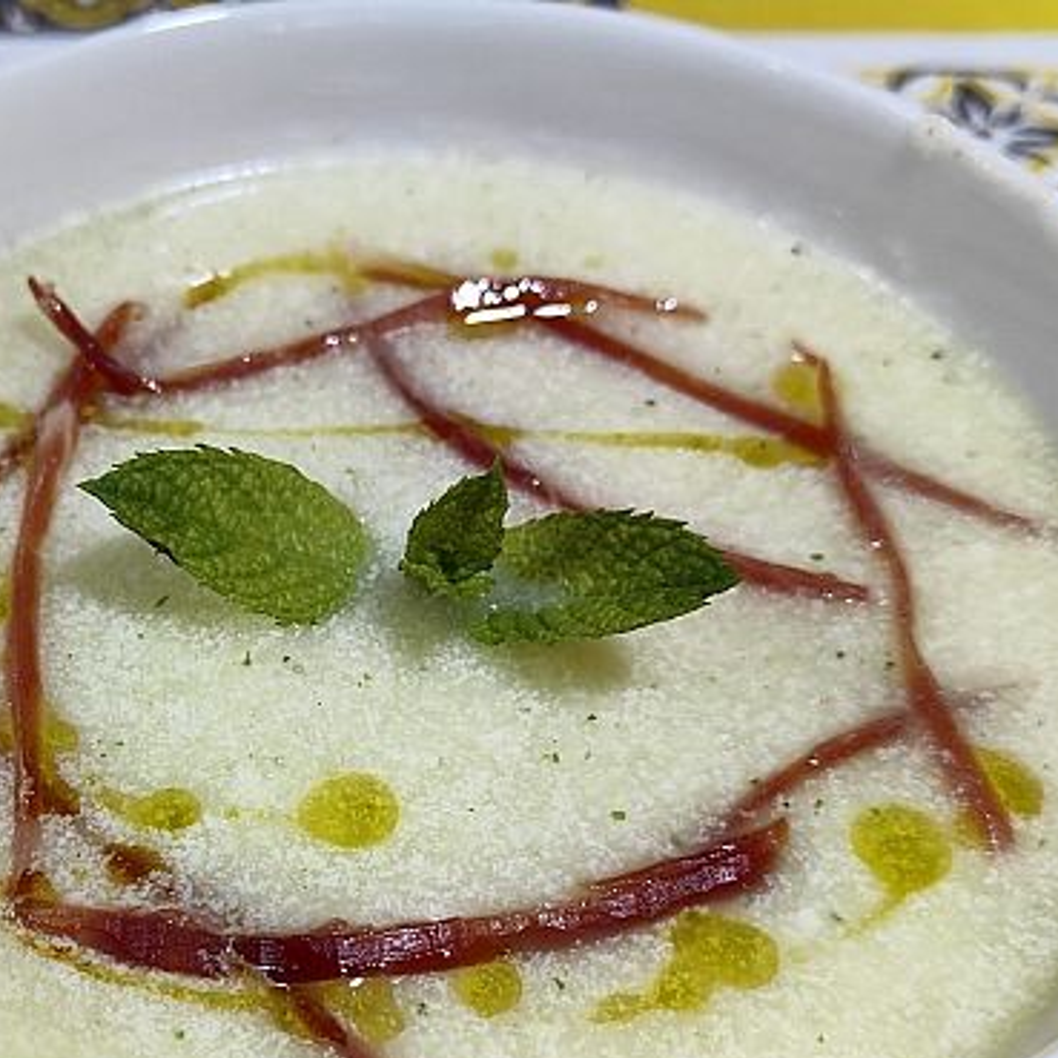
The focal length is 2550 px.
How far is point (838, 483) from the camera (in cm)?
26.3
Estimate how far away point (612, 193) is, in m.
0.296
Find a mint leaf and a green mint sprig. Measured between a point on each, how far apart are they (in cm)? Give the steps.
Mint leaf: pixel (242, 529), depth: about 24.0 cm
Green mint sprig: pixel (442, 554), depth: about 24.3 cm
Offset in the image plane: about 1.9 cm
Depth offset = 24.3 - 24.0 = 0.3 cm
Straight-line distance = sqrt(offset in the image plane^2 + depth offset^2) = sqrt(1.9^2 + 0.3^2) = 1.9 cm
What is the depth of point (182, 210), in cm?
29.8
